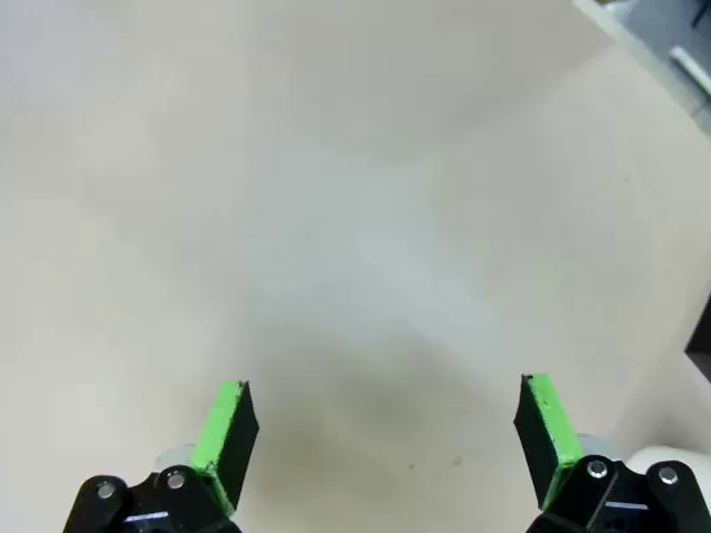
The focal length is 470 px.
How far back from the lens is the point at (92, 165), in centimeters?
24.1
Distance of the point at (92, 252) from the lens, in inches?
9.3
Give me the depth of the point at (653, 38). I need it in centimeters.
135.5
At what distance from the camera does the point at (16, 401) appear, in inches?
8.7
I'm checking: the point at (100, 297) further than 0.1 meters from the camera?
Yep.
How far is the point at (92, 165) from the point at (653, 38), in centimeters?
184.4
